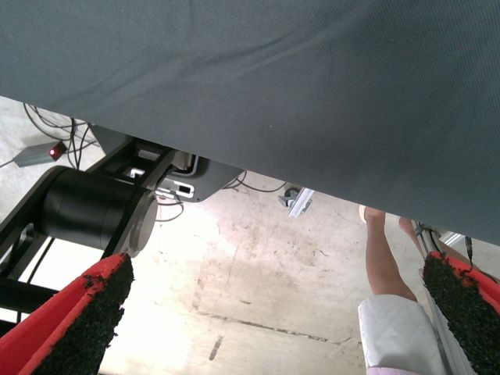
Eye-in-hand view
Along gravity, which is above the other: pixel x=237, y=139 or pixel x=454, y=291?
Pixel x=454, y=291
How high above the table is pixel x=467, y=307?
12.8 centimetres
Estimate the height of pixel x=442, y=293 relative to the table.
11.9 centimetres
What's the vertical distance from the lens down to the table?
17.3 centimetres
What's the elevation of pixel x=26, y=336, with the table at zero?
15.1 centimetres
